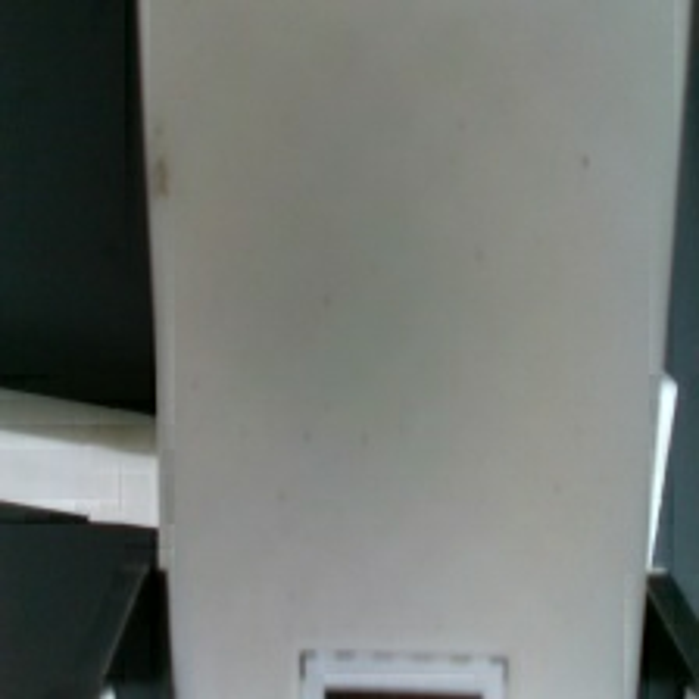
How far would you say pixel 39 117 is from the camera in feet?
0.78

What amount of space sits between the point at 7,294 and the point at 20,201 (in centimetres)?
2.8

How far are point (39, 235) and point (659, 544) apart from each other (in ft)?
1.09

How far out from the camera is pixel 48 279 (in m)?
0.25

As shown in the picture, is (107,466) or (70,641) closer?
(107,466)

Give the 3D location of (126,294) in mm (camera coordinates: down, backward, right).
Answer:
(-14, -249, -115)

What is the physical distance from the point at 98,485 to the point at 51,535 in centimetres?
5.8

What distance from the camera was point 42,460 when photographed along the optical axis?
9.18 inches

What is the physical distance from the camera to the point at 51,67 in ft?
0.77

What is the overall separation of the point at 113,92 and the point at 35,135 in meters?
0.04

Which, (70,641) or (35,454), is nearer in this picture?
(35,454)

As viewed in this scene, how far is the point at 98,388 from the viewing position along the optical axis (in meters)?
0.26

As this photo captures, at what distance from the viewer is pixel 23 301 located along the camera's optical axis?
0.817 ft

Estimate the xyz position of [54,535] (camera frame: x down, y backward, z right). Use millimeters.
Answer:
(58, -266, -161)

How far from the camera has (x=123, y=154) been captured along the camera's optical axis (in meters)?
0.24

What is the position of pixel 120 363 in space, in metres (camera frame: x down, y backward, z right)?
(0.006, -0.254, -0.120)

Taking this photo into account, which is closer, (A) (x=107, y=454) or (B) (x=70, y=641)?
(A) (x=107, y=454)

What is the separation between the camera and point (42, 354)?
253mm

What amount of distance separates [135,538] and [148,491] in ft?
0.14

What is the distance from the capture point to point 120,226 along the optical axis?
0.24 metres

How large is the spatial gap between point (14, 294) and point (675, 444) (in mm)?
341
